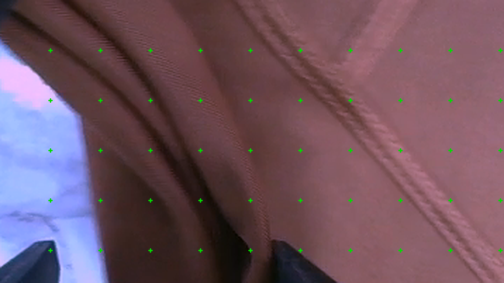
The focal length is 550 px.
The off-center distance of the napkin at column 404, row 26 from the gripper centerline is 6.3 cm to the right.
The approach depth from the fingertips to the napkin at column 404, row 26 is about 3.9 cm.
